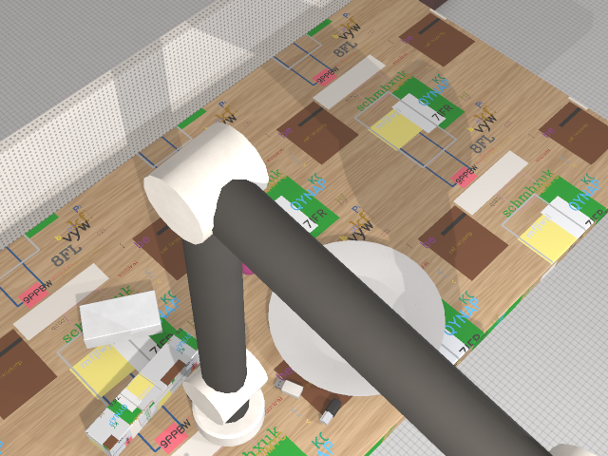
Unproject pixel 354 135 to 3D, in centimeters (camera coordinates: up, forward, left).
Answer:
(15.5, 150.1, -8.5)

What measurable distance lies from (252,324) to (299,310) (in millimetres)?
578

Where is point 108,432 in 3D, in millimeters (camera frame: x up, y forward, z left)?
(-266, 1164, 254)

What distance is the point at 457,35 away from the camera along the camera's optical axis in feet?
5.370

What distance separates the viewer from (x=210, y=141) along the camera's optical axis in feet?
2.486

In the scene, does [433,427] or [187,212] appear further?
[187,212]

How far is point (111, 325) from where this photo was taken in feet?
4.143

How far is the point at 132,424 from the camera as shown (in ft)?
3.843

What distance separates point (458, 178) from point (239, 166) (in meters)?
0.763

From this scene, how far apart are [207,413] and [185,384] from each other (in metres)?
0.051

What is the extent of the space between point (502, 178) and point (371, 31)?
38.7 centimetres

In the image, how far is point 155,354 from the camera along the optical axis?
1.228 m

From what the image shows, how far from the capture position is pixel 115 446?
1159 millimetres

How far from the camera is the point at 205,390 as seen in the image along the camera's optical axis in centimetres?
109.0

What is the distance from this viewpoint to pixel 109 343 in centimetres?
127.4

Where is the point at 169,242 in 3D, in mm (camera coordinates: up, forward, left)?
(-23, 1375, 206)

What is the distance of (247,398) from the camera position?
1.123 m

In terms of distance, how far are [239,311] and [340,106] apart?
2.208ft

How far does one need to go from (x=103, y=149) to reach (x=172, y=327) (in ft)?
1.211
